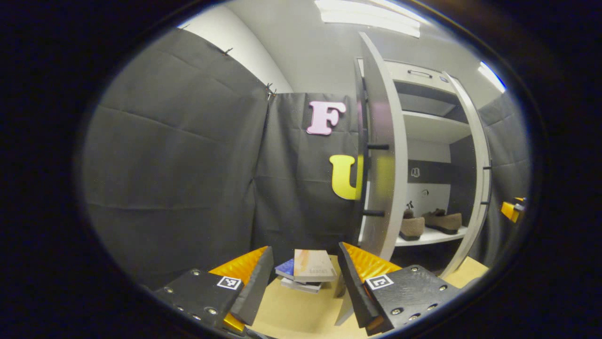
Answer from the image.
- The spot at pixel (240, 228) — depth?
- 81 centimetres
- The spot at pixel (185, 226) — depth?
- 49 centimetres
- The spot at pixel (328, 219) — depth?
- 88 centimetres
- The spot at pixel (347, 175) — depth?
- 86 centimetres
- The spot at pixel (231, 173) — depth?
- 80 centimetres
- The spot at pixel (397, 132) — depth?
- 14 centimetres
